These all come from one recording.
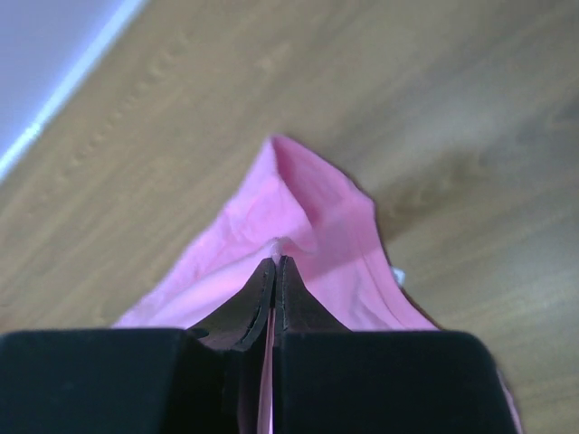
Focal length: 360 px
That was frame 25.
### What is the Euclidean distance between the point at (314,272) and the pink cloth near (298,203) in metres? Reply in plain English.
approx 0.059m

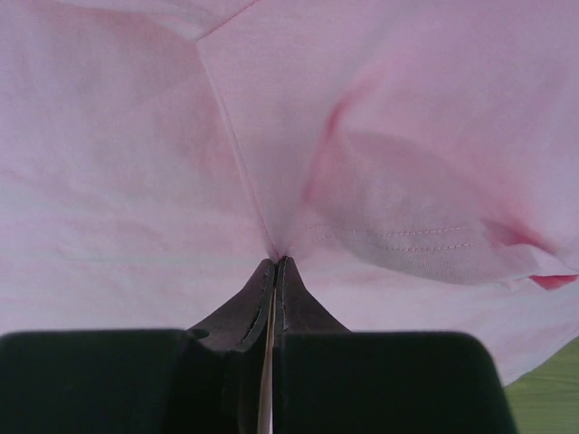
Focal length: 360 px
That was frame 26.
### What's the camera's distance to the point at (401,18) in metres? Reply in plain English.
I'd estimate 0.121m.

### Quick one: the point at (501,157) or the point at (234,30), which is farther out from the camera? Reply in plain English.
Looks like the point at (501,157).

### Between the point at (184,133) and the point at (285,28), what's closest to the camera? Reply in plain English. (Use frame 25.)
That would be the point at (285,28).

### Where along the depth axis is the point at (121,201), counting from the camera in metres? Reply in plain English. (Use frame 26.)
Around 0.169m.

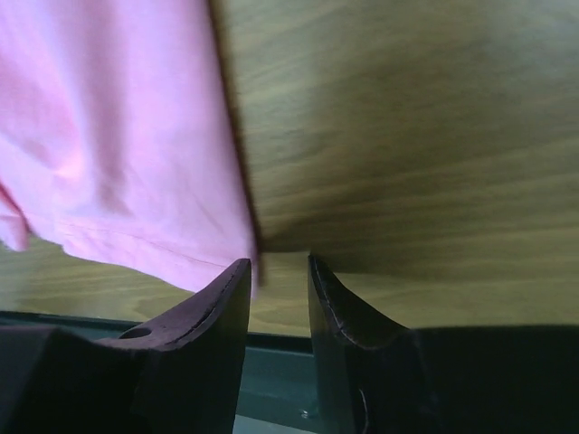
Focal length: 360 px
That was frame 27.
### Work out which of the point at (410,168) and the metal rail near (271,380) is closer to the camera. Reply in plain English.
The nearer one is the point at (410,168).

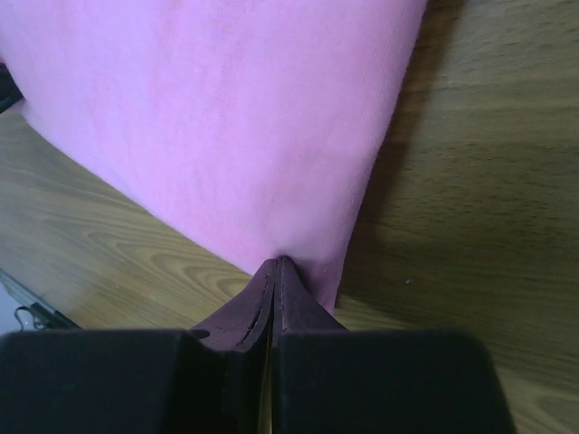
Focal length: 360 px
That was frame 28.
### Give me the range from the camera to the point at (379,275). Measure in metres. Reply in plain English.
0.126m, roughly.

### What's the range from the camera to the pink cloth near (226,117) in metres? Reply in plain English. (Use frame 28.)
The camera is 0.130m from the pink cloth near (226,117).

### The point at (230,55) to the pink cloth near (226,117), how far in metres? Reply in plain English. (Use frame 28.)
The distance is about 0.022m.

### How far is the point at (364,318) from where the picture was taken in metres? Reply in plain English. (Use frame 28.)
Approximately 0.140m.

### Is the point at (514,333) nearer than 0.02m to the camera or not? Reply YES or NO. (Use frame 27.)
NO

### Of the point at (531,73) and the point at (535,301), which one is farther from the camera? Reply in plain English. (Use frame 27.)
The point at (535,301).

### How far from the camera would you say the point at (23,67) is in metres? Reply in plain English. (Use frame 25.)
0.390m.

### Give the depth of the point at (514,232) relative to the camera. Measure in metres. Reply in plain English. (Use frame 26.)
Approximately 0.178m.

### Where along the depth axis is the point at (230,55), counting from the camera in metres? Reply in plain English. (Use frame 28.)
Around 0.116m.

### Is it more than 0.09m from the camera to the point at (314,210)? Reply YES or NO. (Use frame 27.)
YES

